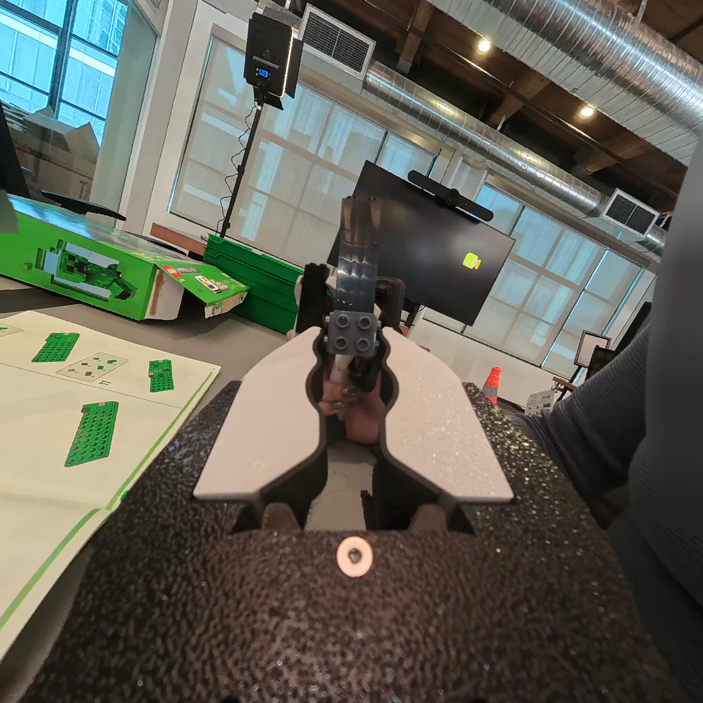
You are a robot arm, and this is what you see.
<question>what is distance of the surface at (630, 250) to the camera</question>
<answer>428 centimetres</answer>
<question>Depth to the surface at (383, 120), please.</question>
<answer>370 centimetres</answer>
<question>Say the depth of the surface at (20, 26).</question>
<answer>313 centimetres</answer>
<question>Tell me which of the surface at (83, 16) and the surface at (202, 444) sits nearer to the lens.</question>
<answer>the surface at (202, 444)</answer>
<question>Depth estimate for the surface at (189, 67), please.</question>
<answer>340 centimetres</answer>
<question>What depth does the camera see the surface at (197, 52) at?</question>
<answer>337 centimetres</answer>
